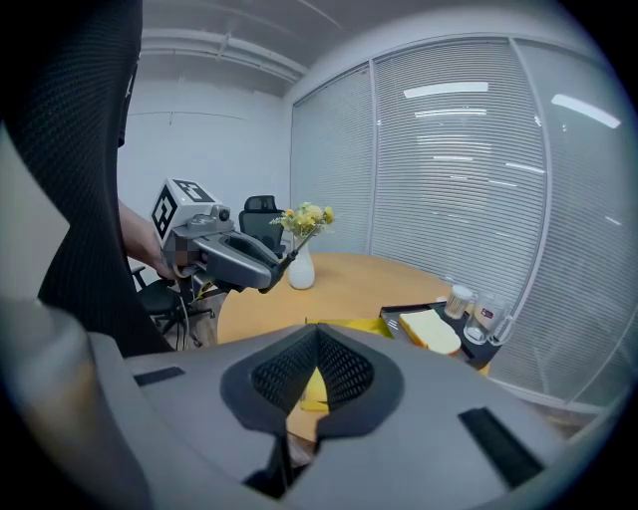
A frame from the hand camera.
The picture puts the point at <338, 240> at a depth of 1.377 meters.
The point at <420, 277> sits 0.697 meters from the camera.
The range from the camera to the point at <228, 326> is 0.353 meters.
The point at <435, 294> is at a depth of 0.534 meters.
